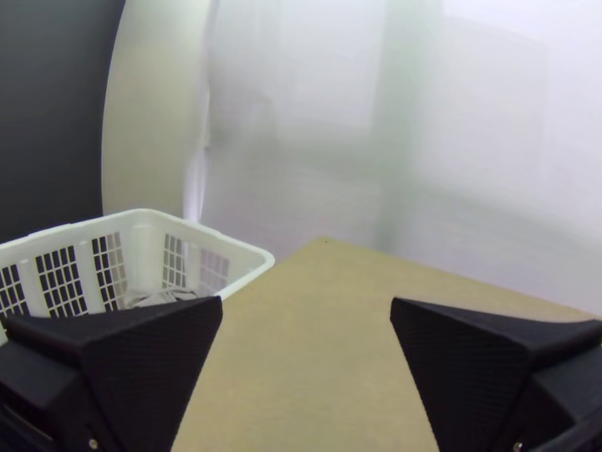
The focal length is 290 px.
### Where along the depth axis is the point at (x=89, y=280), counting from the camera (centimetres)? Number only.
51.0

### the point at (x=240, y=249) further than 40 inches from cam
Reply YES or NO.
NO

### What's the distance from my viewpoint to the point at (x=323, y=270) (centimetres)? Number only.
45.8

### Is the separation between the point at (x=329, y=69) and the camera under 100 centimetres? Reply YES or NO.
YES

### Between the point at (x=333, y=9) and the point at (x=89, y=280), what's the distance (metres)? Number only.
0.835

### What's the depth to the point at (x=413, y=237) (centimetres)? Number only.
61.6

